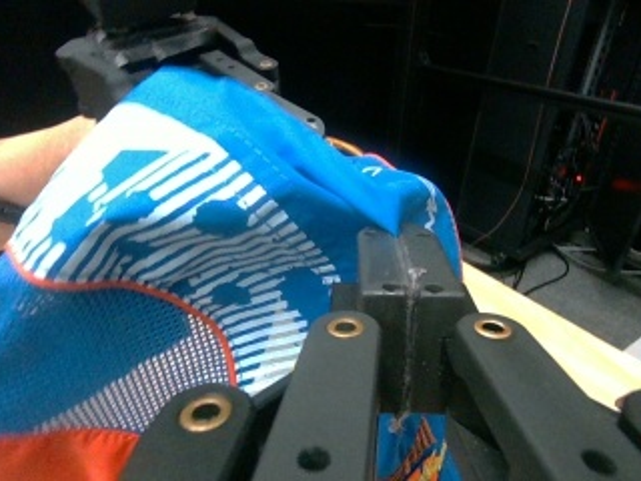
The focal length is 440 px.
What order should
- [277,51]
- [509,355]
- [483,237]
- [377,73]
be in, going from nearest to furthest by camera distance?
1. [509,355]
2. [277,51]
3. [377,73]
4. [483,237]

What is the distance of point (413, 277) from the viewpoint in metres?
0.086

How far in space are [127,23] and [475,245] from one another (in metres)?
1.790

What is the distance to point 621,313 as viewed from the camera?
155.0 centimetres

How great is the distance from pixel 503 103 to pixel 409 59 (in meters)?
0.350

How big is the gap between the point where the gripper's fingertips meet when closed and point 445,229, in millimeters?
50

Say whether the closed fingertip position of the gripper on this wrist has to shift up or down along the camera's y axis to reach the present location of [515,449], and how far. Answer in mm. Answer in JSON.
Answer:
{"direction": "down", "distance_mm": 20}

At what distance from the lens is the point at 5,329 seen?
98 millimetres

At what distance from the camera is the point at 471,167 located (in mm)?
1600

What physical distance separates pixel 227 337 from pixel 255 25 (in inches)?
50.24

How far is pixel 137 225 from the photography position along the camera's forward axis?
0.119 m

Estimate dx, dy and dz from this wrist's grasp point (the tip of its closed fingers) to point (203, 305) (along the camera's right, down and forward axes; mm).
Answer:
(-47, 11, 4)

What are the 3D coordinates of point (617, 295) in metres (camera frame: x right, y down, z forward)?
(1.190, 0.220, 1.653)

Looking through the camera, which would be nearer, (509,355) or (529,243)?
(509,355)

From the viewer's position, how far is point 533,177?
1.465 meters

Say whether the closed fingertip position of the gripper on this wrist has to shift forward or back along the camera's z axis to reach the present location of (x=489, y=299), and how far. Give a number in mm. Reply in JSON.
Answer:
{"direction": "forward", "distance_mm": 484}

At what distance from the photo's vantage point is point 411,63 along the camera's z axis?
147.5 cm

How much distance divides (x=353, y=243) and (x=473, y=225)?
67.08 inches

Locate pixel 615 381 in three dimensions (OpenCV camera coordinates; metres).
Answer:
(0.333, 0.159, 0.465)

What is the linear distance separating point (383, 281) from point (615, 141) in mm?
2101

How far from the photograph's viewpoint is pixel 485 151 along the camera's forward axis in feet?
5.012

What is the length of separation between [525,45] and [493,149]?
0.348 metres

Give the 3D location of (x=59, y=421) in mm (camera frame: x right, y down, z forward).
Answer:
(-64, 45, 111)

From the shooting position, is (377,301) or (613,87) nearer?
(377,301)

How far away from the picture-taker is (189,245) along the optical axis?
0.408 ft

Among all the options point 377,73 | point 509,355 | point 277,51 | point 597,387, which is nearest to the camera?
point 509,355
